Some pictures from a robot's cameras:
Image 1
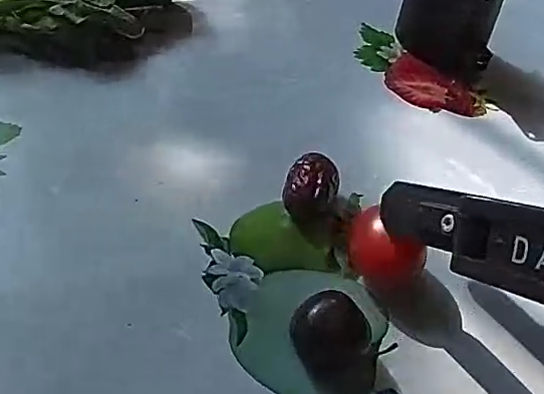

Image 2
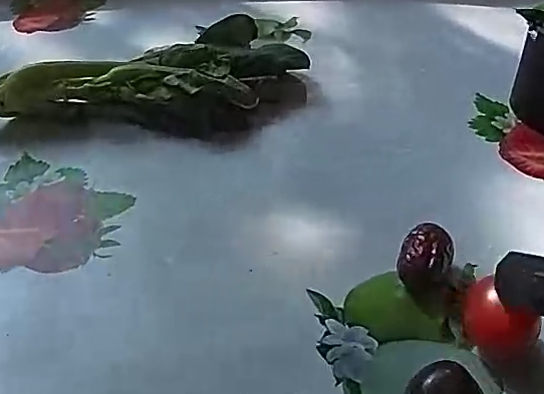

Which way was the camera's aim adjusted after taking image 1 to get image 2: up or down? up
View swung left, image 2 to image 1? no
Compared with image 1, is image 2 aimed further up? yes
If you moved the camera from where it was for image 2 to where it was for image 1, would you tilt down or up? down
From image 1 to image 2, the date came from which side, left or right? left
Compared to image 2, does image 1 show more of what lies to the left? no
